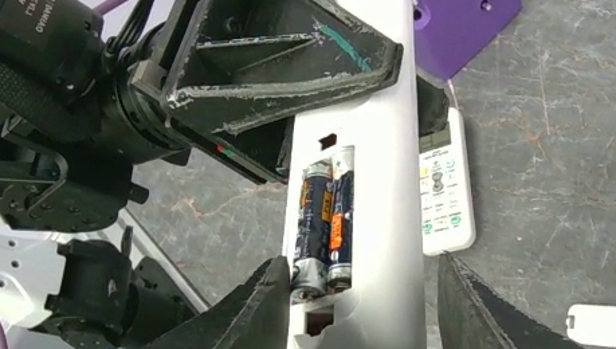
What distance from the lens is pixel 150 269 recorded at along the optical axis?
2.197ft

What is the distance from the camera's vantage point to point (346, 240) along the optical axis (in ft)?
0.51

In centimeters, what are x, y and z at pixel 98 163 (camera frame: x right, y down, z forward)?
(-11.0, -0.6, 32.3)

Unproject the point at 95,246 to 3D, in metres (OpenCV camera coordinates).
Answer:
(-0.185, 0.064, 0.529)

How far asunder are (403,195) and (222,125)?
8.0 centimetres

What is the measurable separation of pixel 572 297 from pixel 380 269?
11.93 inches

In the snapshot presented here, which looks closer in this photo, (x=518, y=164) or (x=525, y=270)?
(x=525, y=270)

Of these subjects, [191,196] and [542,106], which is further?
[191,196]

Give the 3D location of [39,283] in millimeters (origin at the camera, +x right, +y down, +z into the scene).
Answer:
(-211, 87, 479)

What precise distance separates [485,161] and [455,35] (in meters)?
0.12

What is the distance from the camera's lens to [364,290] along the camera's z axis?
0.15 metres

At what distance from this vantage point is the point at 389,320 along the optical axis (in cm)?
14.4

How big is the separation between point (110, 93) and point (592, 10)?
41.0cm

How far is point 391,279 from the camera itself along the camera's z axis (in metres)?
0.15

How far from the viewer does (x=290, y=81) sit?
19.3cm

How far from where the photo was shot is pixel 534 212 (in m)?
0.44

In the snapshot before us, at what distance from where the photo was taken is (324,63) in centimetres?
18.3

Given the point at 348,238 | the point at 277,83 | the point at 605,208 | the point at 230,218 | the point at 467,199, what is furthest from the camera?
the point at 230,218

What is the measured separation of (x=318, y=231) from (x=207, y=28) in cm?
9.5

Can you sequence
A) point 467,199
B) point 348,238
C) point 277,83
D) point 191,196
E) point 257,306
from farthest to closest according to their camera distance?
point 191,196 > point 467,199 > point 277,83 > point 348,238 > point 257,306

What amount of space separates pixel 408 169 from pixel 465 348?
0.07m

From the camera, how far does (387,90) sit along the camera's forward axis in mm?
174
